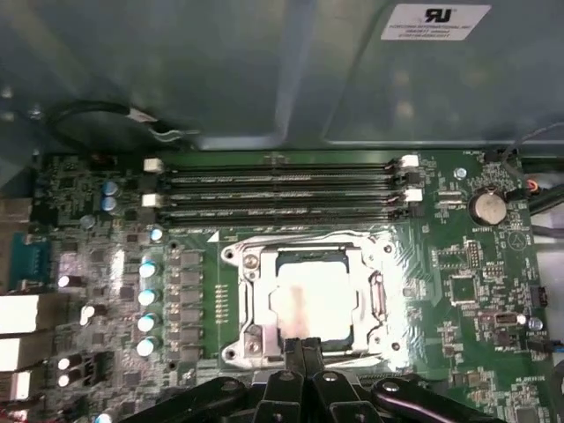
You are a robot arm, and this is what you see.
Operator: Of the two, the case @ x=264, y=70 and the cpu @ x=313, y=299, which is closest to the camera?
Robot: the case
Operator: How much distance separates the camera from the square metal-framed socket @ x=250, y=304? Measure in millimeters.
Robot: 197 millimeters
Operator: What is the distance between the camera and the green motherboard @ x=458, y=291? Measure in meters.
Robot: 0.21 meters
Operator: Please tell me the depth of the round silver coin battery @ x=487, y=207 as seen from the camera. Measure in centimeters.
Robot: 22 centimeters
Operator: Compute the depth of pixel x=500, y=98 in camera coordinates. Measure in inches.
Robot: 7 inches
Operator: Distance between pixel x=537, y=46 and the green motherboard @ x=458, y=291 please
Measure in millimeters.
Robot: 138 millimeters
